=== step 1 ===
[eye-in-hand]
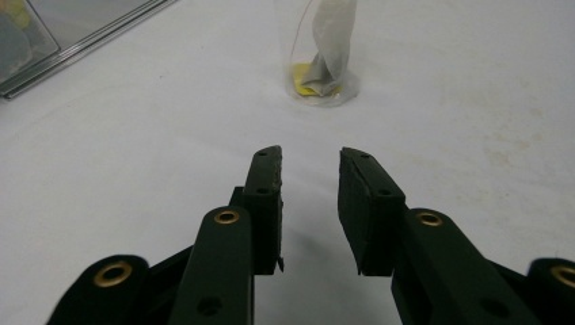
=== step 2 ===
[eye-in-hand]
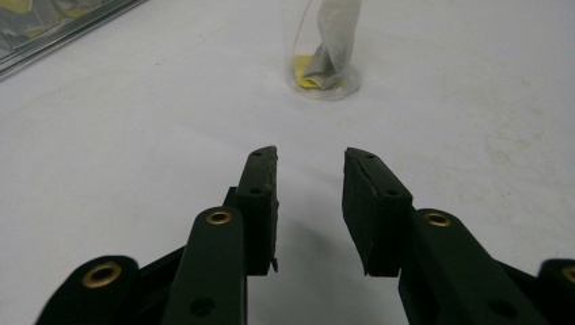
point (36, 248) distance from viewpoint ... 117 mm
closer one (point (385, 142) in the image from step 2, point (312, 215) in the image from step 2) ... Point (312, 215) in the image from step 2
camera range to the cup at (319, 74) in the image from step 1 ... 175 mm
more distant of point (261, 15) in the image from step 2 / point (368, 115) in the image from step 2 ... Point (261, 15) in the image from step 2
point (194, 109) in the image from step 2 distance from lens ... 168 mm
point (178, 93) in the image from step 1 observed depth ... 190 mm
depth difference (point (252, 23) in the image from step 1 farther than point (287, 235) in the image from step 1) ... 122 mm
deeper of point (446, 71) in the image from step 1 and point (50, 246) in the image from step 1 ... Point (446, 71) in the image from step 1
